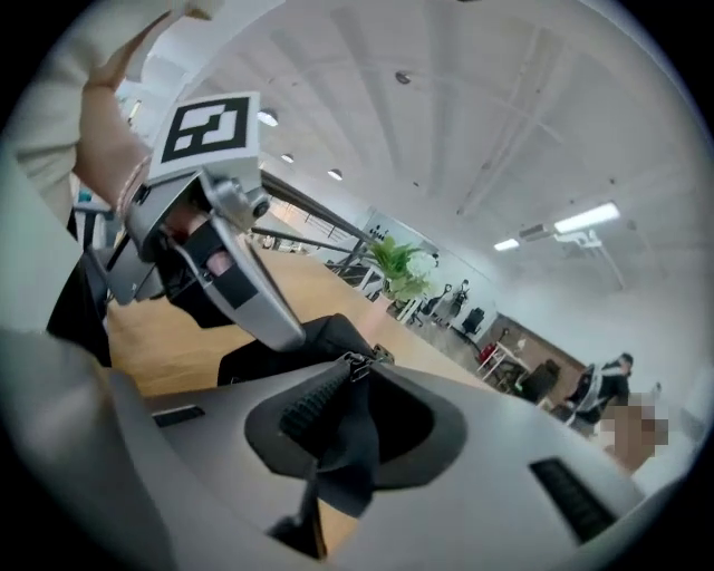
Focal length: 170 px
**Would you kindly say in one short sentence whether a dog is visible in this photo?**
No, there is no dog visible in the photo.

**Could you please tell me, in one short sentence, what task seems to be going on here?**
Two grippers seem to be handling a black fabric item with metal fittings on a wooden surface.

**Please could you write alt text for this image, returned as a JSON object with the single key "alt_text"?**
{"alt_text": "Fisheye view from a gripper holding black fabric over a wooden table, with a second marker-tagged gripper at left and a bright office with a green plant behind."}

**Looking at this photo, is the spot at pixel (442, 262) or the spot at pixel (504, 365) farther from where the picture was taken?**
I'd go with the spot at pixel (442, 262).

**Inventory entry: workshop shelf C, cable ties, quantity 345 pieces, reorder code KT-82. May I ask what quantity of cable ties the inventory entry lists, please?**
345 pieces

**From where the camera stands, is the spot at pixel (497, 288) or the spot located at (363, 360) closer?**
The spot located at (363, 360).

